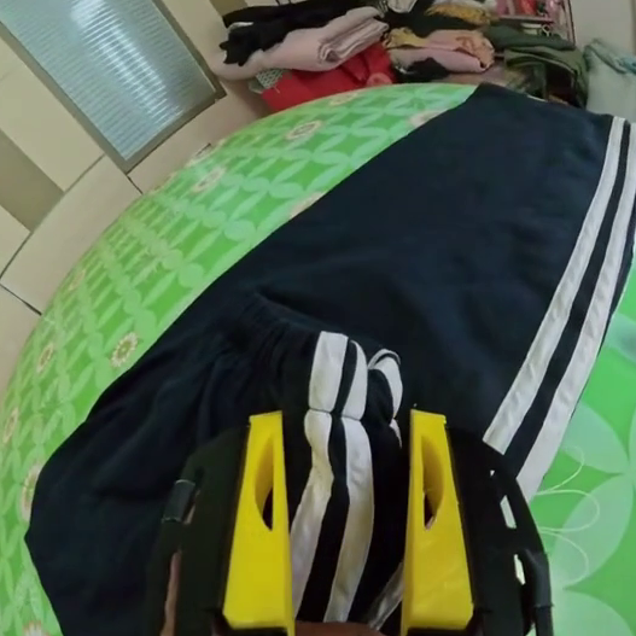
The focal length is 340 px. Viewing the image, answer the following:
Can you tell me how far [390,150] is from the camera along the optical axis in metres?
0.475

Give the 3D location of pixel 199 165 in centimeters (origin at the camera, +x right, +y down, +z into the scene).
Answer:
(-27.9, -37.8, 77.6)

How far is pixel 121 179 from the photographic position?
1.168 meters

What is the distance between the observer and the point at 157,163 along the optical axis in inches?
49.57

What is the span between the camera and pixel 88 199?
109.1 cm

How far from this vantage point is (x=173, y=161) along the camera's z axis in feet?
4.286

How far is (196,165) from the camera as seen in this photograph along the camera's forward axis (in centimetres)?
79.4

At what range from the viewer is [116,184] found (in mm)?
1157

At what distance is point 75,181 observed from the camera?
1036 mm

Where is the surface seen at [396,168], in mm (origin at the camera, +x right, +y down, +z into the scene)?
(99, -203, 434)

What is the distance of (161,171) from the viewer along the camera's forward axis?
1.279 meters

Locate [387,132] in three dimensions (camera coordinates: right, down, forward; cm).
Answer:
(10.7, -31.0, 52.2)
